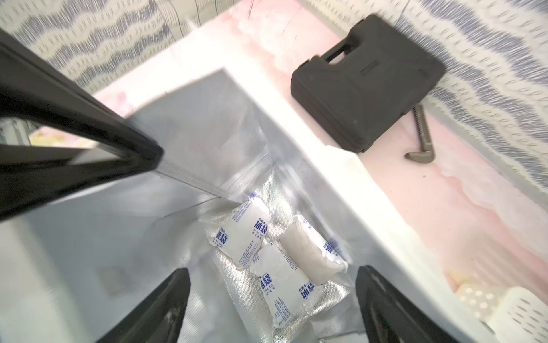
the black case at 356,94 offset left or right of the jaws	15 centimetres right.
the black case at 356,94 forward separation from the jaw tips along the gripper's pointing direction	30 centimetres.
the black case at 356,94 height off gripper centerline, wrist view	4 centimetres up.
